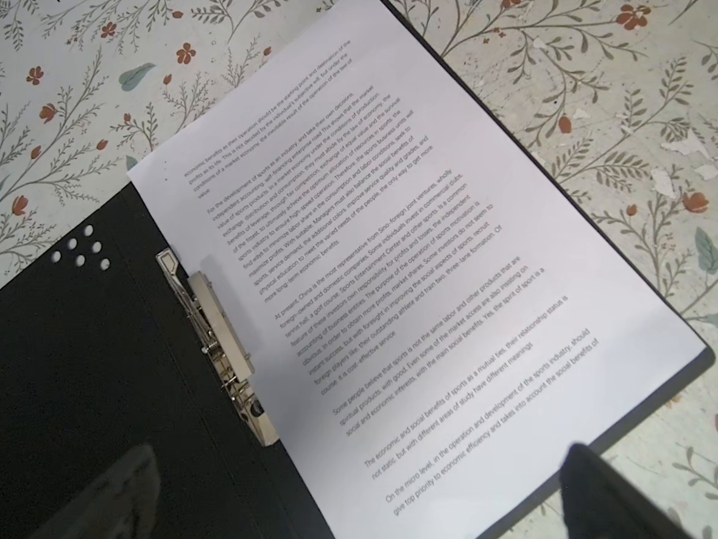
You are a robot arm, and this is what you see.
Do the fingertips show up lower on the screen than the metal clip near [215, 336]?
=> Yes.
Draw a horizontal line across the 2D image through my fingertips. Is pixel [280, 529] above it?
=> No.
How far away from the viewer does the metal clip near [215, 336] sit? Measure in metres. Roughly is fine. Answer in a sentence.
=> The z-distance from the camera to the metal clip near [215, 336] is 0.25m.
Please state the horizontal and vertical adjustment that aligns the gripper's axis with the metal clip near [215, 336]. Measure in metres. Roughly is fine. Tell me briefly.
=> Move 0.09m to the left and 0.08m down.
